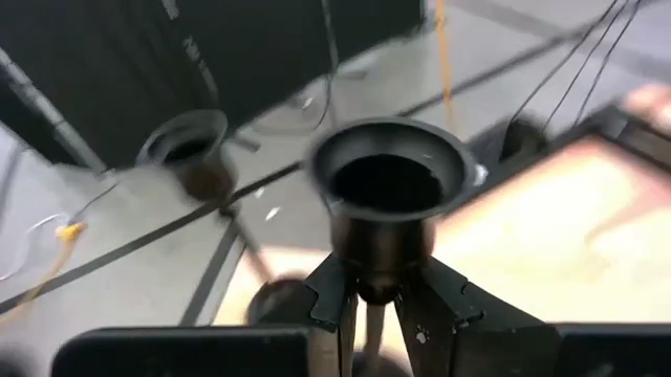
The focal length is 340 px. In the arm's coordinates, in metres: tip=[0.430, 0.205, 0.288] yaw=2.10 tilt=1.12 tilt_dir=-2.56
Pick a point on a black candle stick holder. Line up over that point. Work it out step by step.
Black candle stick holder: pixel (388, 183)
Going straight down, the gripper lands at: (369, 251)
Gap right in the image ≈ 0.007 m
Gap up in the image ≈ 0.004 m
Image right, in the arm's axes = (cos(yaw), sin(yaw)) = (cos(2.10), sin(2.10)) = (-0.505, 0.863)
Image up, in the arm's axes = (-sin(yaw), cos(yaw)) = (-0.863, -0.505)
Move = gap right × image right + gap up × image up = 0.007 × (-0.505, 0.863) + 0.004 × (-0.863, -0.505) = (-0.007, 0.004) m
New position = tip + move = (0.430, 0.205) + (-0.007, 0.004) = (0.423, 0.209) m
Distance to move = √((-0.007)² + 0.004²) = 0.008 m
Lined up before moving (within 0.02 m)? 0.008 < 0.02, so yes
